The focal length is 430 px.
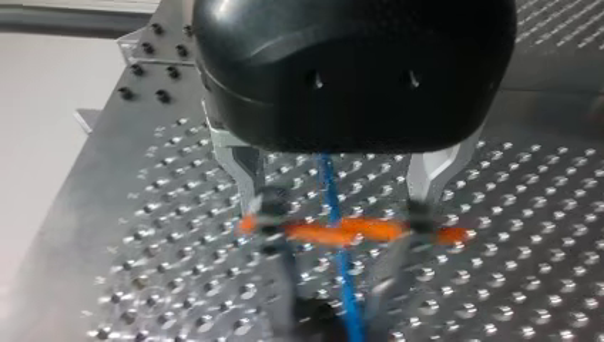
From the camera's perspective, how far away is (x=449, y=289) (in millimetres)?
244

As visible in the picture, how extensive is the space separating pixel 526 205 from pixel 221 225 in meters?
0.20

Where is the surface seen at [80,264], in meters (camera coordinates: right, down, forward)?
(-0.130, 0.046, 0.250)

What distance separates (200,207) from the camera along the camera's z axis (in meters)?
0.28

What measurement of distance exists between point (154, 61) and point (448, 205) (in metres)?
0.27

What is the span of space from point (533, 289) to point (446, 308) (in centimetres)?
5.3

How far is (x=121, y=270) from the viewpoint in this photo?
24.8cm

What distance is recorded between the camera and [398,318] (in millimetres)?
234

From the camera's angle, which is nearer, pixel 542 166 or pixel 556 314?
pixel 556 314

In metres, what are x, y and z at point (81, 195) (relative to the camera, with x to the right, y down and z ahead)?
(-0.145, 0.007, 0.280)

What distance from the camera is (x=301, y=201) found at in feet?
0.92

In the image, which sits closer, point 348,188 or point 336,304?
point 336,304

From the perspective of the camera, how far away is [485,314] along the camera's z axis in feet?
0.78

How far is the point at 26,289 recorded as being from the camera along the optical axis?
240 mm

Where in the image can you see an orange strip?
(335,231)

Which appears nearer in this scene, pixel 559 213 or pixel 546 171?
pixel 559 213

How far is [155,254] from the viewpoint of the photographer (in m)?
0.26

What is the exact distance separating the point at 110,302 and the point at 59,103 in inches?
8.76
